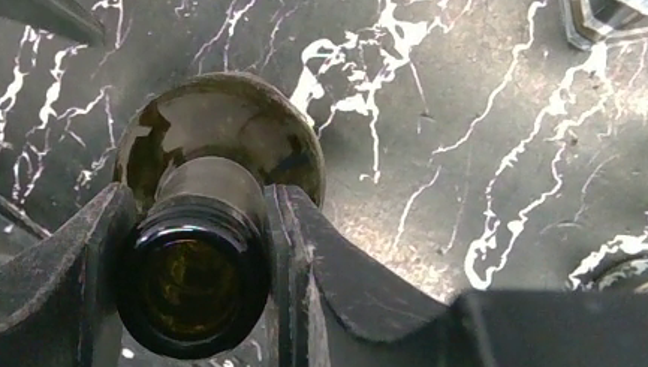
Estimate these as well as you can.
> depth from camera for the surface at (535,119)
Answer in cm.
Around 37.0 cm
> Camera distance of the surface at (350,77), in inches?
Around 15.3 in
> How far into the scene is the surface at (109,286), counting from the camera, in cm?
Around 11.3 cm
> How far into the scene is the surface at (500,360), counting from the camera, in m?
Around 0.038 m
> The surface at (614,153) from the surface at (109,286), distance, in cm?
Around 31.5 cm
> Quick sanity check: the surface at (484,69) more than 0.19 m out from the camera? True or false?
True
